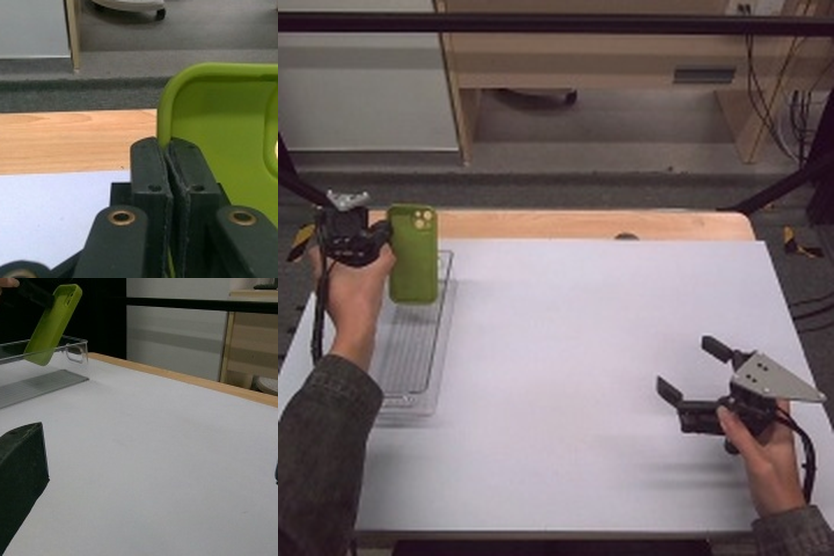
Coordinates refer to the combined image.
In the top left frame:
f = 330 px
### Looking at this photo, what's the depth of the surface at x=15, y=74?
1.4 metres

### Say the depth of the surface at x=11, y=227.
0.2 metres

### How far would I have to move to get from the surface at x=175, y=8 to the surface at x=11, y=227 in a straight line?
1.8 metres

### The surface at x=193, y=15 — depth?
1.8 metres

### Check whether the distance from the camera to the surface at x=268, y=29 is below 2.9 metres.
Yes

